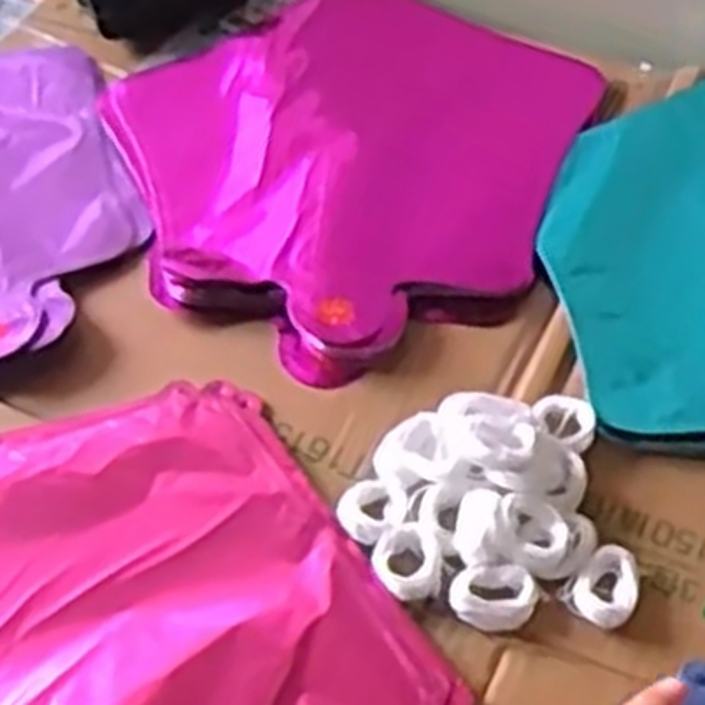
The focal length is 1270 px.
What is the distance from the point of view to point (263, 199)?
607mm

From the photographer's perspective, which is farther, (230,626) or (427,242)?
(427,242)

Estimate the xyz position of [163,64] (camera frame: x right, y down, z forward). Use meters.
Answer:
(-0.105, -0.161, 0.700)

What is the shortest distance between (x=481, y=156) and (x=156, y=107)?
0.177 meters

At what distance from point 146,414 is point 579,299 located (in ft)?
0.632

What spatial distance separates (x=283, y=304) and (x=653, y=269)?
0.536 ft

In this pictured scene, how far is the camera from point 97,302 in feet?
1.900

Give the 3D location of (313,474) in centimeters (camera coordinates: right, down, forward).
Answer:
(-1.6, 4.9, 51.2)

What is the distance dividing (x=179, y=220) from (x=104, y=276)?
0.148ft

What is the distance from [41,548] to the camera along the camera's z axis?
491 millimetres

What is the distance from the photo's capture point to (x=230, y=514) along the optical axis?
492 mm

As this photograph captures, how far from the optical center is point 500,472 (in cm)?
48.7

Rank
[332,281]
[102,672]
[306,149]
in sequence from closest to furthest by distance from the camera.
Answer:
[102,672] < [332,281] < [306,149]

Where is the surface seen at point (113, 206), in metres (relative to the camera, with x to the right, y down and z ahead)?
(-0.117, -0.071, 0.612)

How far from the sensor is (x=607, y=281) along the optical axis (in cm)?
56.2

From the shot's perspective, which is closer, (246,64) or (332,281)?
(332,281)

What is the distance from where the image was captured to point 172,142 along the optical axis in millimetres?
640

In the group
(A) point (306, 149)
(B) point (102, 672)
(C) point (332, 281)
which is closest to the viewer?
(B) point (102, 672)

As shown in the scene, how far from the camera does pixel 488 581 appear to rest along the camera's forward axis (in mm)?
467

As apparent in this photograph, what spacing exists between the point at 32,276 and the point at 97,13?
0.203m

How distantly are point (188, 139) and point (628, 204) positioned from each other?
22.0 centimetres

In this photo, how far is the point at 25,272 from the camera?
0.584 metres
